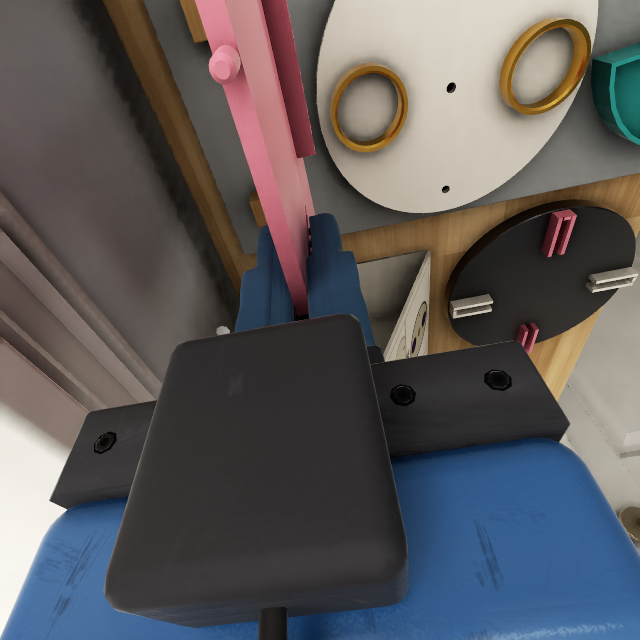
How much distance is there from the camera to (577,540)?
0.048 metres

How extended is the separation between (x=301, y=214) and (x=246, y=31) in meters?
0.067

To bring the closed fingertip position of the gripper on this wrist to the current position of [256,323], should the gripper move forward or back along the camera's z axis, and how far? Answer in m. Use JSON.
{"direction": "back", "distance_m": 0.050}

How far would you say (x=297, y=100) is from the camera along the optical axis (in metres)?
0.161

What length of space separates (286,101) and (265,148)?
0.099 m

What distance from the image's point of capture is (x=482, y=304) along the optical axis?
400mm

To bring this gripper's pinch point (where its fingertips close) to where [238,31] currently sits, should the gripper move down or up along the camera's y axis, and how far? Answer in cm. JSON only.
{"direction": "up", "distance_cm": 2.7}

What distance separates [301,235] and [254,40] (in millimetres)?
56

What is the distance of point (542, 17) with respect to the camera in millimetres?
231

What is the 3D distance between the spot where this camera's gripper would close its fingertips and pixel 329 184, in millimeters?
182

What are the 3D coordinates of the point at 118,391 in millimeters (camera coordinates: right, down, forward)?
(-101, 36, 182)

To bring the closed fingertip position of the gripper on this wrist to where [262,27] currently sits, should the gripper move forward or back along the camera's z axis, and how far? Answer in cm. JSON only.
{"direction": "back", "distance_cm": 3.1}

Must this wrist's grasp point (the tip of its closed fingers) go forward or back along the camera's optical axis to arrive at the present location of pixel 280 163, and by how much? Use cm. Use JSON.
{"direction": "back", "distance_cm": 5.1}

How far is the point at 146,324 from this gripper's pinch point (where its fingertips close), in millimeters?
145

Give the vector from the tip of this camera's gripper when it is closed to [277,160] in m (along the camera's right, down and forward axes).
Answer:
(-0.004, -0.012, -0.056)

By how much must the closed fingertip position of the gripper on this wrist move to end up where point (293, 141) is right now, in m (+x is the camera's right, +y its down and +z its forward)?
(-0.006, -0.054, 0.019)

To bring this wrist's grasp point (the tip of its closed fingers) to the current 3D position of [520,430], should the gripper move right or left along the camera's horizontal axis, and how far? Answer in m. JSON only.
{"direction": "right", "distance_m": 0.041}

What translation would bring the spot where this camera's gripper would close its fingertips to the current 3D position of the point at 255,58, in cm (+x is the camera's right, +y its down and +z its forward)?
(-0.9, -3.5, -6.4)

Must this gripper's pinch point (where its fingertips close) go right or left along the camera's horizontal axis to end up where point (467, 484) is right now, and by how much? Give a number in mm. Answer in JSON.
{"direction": "right", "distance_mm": 30}

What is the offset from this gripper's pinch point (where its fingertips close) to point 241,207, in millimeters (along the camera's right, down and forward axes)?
(-63, -69, 168)
